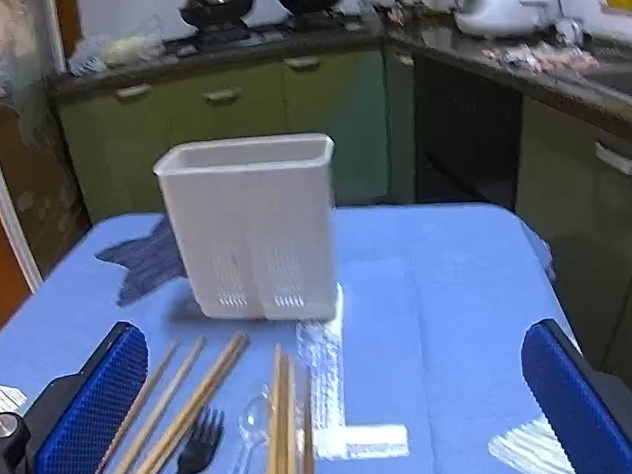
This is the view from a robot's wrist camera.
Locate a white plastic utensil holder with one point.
x=254, y=225
